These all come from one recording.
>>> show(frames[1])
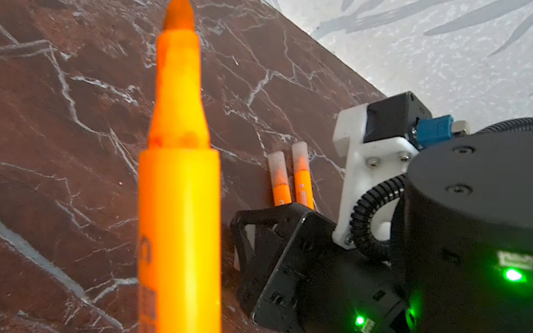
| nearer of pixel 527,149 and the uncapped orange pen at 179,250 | the uncapped orange pen at 179,250 |
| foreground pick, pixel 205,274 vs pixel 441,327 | pixel 205,274 |
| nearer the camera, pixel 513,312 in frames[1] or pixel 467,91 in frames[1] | pixel 513,312 in frames[1] |
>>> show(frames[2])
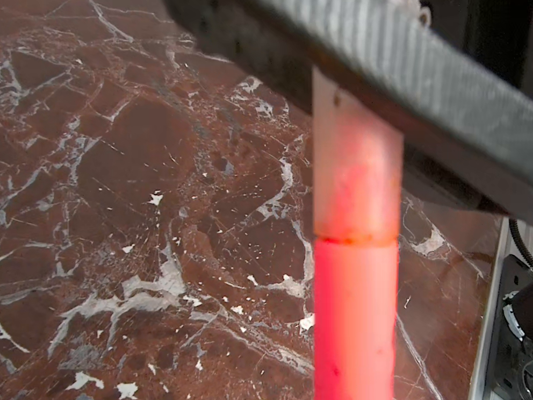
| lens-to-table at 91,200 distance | 311 millimeters |
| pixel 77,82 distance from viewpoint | 389 millimeters |
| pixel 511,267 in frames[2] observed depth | 392 millimeters |
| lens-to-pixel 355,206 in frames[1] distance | 211 millimeters |
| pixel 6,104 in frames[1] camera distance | 212 millimeters |
